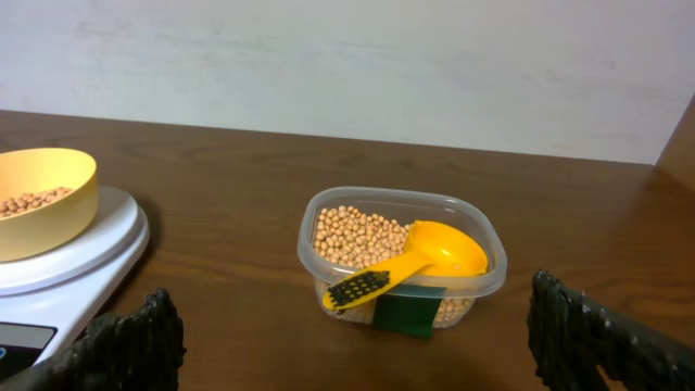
Input: gap between jaw tips and the yellow scoop in centimetres?
Output: roughly 21.9 centimetres
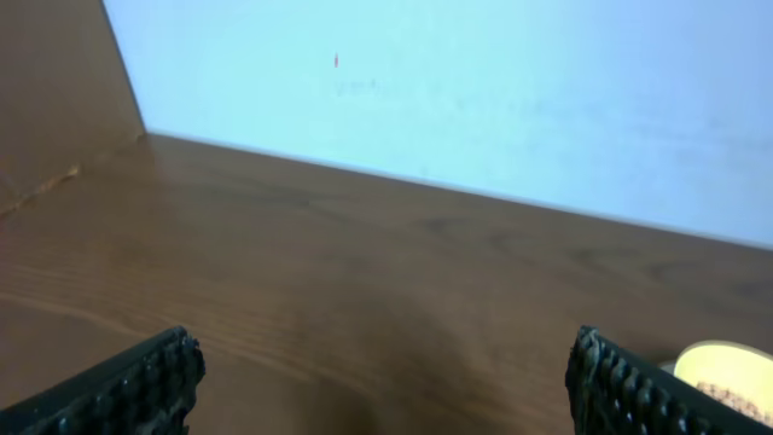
Input: gap between jaw tips and the pale-yellow bowl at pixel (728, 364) in centimetres?
Output: roughly 34.7 centimetres
